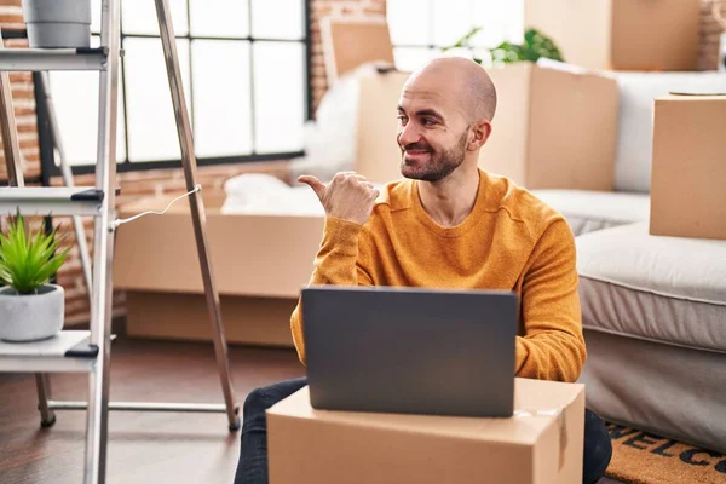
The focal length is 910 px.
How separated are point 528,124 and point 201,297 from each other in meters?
1.30

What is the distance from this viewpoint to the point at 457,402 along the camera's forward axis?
3.69 ft

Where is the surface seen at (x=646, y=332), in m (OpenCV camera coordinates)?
(0.68, 0.21, 2.17)

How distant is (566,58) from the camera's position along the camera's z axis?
14.4 feet

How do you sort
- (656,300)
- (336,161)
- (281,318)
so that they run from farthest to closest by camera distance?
1. (336,161)
2. (281,318)
3. (656,300)

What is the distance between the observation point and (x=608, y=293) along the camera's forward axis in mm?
2238

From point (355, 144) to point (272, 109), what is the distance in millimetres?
830

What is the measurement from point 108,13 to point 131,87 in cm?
223

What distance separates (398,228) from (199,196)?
0.66 m

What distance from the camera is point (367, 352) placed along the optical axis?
1107mm

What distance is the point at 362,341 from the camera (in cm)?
110

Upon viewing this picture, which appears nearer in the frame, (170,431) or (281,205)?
(170,431)

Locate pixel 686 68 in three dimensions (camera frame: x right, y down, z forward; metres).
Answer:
(1.70, -0.91, 4.77)

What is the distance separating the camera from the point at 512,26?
227 inches

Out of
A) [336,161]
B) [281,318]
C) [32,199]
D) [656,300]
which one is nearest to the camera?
[32,199]

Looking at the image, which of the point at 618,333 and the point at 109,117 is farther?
the point at 618,333

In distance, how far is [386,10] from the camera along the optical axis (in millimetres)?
4891

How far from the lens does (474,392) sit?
111 centimetres

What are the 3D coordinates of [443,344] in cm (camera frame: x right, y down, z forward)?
(10, 12, 108)

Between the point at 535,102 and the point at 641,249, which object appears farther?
the point at 535,102

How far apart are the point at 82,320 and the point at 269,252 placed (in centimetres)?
88

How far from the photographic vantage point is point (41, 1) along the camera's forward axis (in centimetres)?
176

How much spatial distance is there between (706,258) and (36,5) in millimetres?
1561
